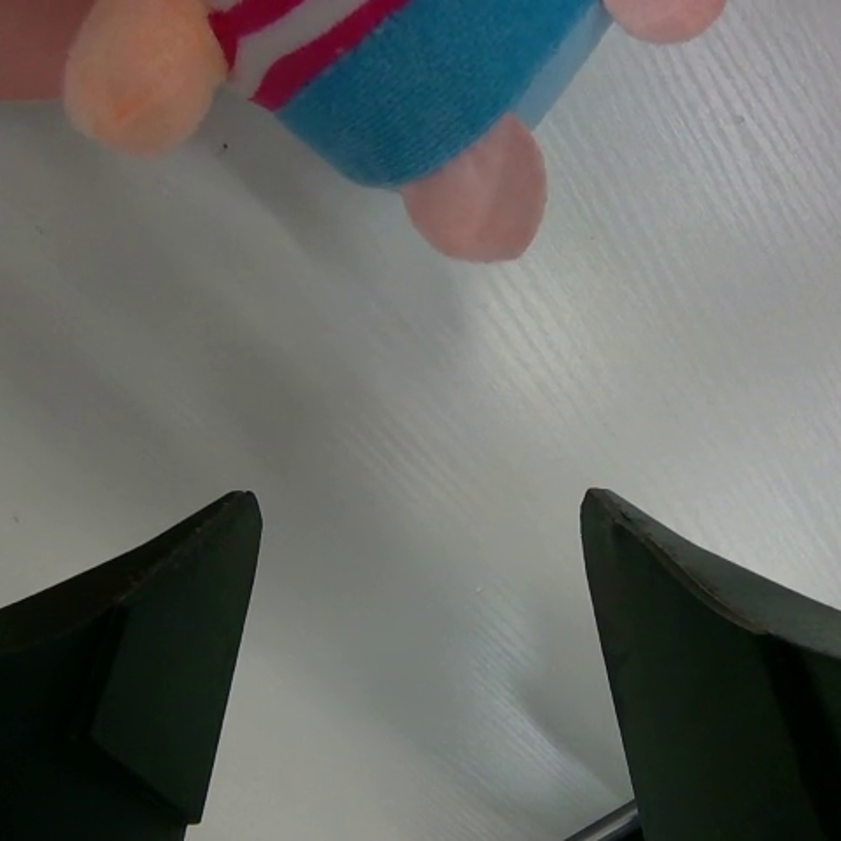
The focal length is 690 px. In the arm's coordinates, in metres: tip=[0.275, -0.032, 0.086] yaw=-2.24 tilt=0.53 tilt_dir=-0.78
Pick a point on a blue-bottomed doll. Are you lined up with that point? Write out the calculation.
Blue-bottomed doll: at (405, 88)
Where the gripper would land: (406, 404)
Gap right in the picture ≈ -0.001 m
Gap up in the picture ≈ 0.082 m
Picture right, in the arm's axes = (cos(yaw), sin(yaw)) = (cos(-2.24), sin(-2.24)) = (-0.620, -0.784)
Picture up, in the arm's axes = (-sin(yaw), cos(yaw)) = (0.784, -0.620)
Move = gap right × picture right + gap up × picture up = -0.001 × (-0.620, -0.784) + 0.082 × (0.784, -0.620) = (0.065, -0.050) m
Target = tip + move = (0.275, -0.032) + (0.065, -0.050) = (0.340, -0.082) m
Length of the move = √(0.065² + (-0.050)²) = 0.082 m
Lined up (within 0.02 m)? 0.082 ≥ 0.02, so no
